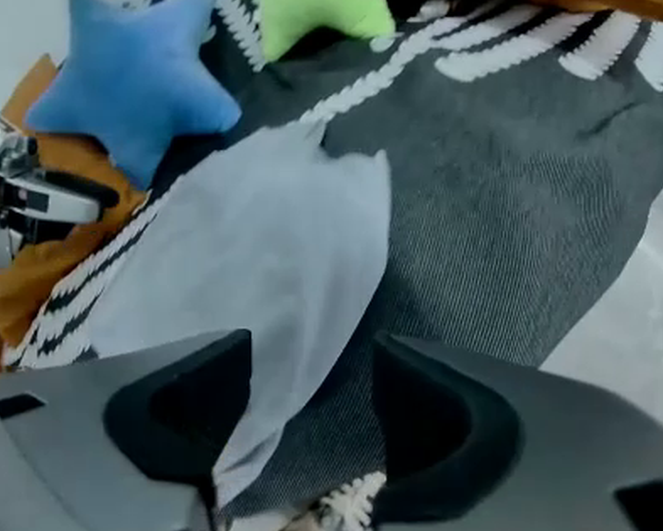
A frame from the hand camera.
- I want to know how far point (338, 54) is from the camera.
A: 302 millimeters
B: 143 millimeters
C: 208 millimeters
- A
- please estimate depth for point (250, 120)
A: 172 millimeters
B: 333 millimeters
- B
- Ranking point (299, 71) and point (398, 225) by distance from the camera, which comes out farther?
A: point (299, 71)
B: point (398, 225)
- A
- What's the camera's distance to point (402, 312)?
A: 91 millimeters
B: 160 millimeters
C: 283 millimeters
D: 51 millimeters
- B
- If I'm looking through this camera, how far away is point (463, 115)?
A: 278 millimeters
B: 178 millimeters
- B
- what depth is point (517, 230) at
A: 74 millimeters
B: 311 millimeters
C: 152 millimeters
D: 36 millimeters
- C
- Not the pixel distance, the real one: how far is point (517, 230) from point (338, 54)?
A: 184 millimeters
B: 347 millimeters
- B
